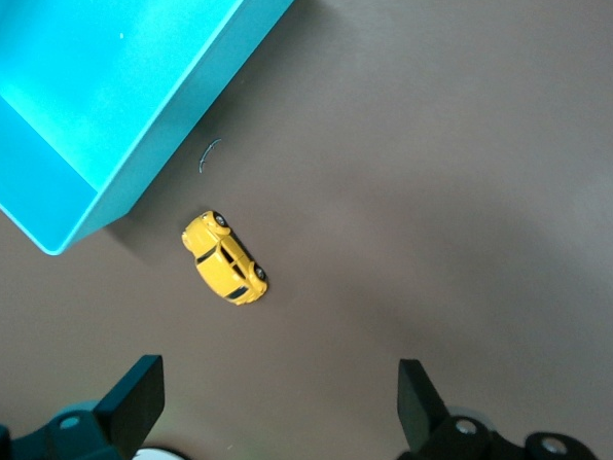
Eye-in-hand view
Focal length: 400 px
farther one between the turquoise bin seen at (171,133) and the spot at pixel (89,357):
The spot at pixel (89,357).
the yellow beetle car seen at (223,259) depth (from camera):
39 centimetres.
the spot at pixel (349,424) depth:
46 centimetres.
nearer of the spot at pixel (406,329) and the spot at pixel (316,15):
The spot at pixel (316,15).
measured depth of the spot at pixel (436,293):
39 centimetres.
